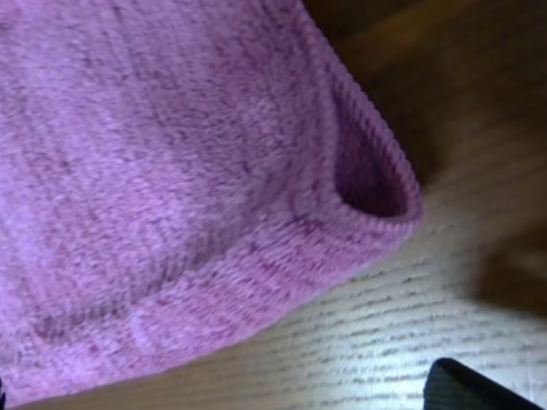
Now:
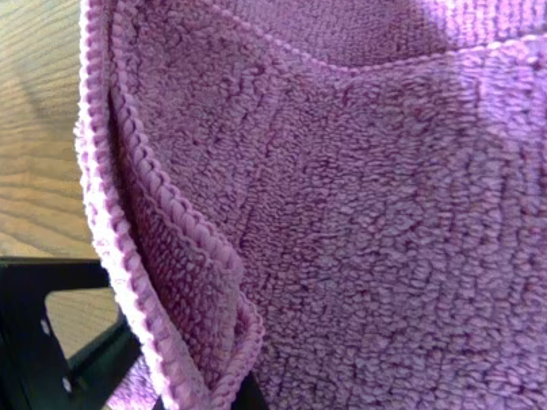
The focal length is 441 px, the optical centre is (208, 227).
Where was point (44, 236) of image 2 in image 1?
out of view
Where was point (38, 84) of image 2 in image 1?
out of view
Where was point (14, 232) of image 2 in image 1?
out of view
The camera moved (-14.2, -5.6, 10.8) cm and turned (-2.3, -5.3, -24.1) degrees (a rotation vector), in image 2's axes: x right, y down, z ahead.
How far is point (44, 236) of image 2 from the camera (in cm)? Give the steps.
Same point in image 1: out of view, so can't triangulate
Estimated depth ≈ 28.6 cm
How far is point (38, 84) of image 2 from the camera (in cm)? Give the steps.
Same point in image 1: out of view, so can't triangulate
Estimated depth ≈ 29.4 cm
